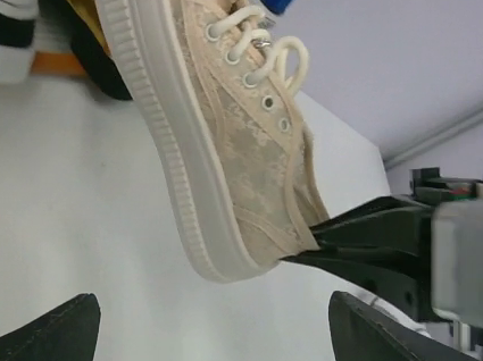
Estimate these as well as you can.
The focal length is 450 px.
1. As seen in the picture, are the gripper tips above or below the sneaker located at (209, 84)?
Below.
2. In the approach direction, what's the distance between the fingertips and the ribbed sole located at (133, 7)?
162 millimetres.
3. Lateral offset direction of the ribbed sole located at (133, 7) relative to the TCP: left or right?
Left.
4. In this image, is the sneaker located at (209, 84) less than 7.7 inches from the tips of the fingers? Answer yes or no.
Yes.
